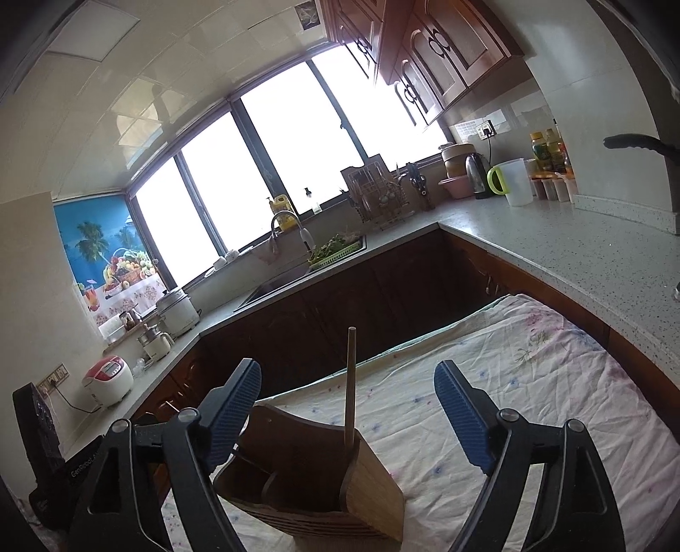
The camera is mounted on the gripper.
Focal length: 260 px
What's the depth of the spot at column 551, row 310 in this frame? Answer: 0.351 m
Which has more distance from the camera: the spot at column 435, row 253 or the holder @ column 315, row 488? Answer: the spot at column 435, row 253
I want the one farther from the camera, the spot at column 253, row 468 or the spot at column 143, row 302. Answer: the spot at column 143, row 302
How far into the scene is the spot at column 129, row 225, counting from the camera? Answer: 1.727 m
